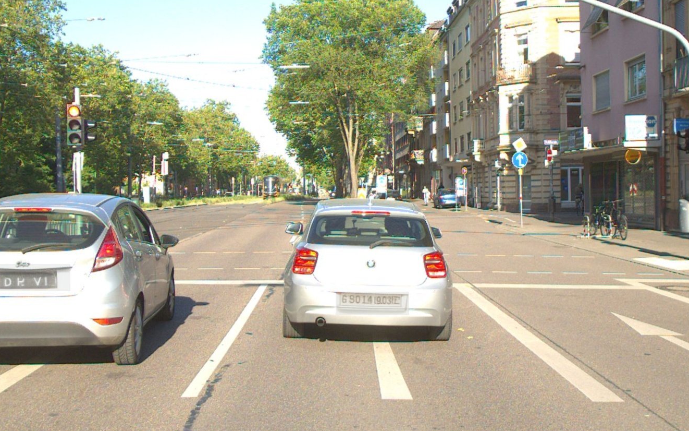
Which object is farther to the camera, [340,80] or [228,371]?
[340,80]

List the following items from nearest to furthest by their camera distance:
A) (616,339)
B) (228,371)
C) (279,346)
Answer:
(228,371) → (279,346) → (616,339)

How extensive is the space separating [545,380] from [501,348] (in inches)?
55.9

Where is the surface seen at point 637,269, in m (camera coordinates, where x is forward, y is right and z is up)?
(16.89, 5.90, -1.04)

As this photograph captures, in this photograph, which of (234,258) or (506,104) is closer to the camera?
(234,258)

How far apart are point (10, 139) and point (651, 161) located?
190 ft

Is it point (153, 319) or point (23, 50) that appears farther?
point (23, 50)

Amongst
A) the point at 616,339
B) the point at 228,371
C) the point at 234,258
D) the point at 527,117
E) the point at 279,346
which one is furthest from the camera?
the point at 527,117

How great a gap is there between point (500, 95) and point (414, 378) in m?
47.4

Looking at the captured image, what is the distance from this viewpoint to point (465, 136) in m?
70.5

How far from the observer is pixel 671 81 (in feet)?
92.1

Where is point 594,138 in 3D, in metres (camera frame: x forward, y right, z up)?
(36.45, 10.91, 3.23)

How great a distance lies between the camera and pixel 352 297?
325 inches

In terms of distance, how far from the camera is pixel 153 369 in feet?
23.9

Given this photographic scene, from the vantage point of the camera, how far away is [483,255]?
773 inches

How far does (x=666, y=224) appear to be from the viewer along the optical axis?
28.5 m

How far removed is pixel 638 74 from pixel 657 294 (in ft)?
68.2

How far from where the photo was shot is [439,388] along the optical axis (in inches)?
267

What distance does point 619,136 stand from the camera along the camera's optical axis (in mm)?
33388

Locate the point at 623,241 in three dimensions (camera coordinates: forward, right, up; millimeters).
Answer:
(23680, 7891, -714)

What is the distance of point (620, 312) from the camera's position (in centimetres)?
1095

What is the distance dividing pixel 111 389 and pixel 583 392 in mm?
3733

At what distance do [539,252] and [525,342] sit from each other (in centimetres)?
1281
